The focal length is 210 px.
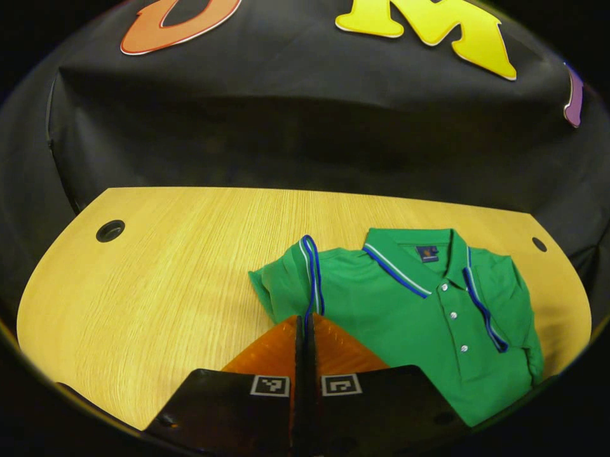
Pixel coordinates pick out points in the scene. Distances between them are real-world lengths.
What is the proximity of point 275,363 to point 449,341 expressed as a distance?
0.18 meters

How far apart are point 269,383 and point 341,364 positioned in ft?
0.12

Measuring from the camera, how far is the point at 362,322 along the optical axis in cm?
16.0

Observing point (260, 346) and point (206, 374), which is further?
point (260, 346)

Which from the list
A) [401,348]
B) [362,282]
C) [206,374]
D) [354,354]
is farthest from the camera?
[362,282]

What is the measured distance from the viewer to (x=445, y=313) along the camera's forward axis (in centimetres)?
16.3

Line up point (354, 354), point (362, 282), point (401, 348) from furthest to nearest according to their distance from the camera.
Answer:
point (362, 282)
point (401, 348)
point (354, 354)

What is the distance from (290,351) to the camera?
0.09 m

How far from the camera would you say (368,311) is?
0.552 feet

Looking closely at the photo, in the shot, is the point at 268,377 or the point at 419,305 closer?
the point at 268,377

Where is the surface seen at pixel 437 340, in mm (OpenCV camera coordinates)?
(133, 125, 139)

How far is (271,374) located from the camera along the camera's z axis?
0.06m

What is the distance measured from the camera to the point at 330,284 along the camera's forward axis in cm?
18.9

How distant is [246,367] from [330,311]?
0.370 ft

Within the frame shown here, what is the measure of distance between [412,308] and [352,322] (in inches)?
2.69

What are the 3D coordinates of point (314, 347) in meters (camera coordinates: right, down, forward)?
(0.006, 0.071, 0.090)

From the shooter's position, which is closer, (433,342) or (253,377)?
(253,377)

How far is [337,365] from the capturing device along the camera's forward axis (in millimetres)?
71

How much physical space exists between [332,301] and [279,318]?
0.05 metres

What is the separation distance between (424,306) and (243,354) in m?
0.18

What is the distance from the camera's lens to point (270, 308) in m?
0.16

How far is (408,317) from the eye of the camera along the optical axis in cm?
16.3

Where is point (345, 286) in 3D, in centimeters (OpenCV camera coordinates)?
(4.0, 6.4, 18.9)
